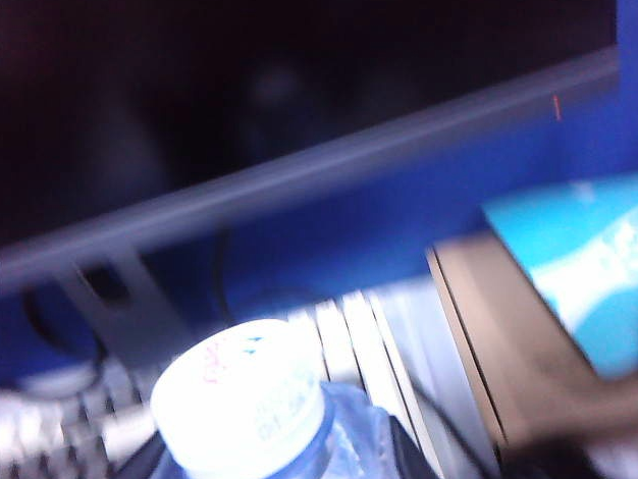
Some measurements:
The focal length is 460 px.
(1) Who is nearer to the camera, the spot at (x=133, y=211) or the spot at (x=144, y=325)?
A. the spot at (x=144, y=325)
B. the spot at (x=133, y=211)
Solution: B. the spot at (x=133, y=211)
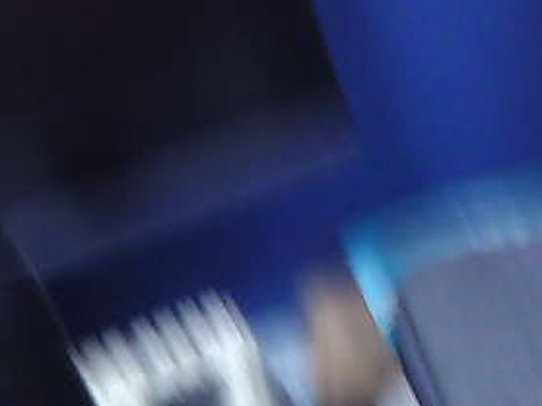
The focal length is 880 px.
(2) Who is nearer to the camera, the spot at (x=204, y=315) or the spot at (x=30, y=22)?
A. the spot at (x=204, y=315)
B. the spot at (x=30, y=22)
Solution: B. the spot at (x=30, y=22)
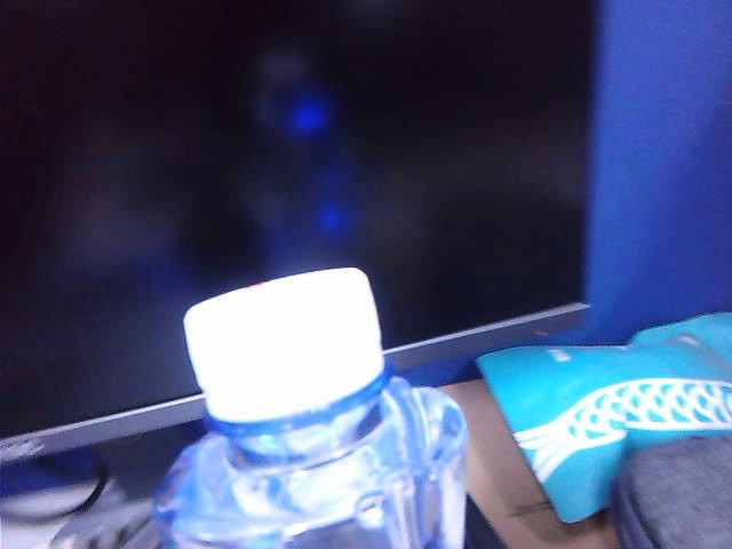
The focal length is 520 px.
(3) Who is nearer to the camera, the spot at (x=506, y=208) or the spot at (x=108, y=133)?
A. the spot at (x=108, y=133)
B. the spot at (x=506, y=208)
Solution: A. the spot at (x=108, y=133)
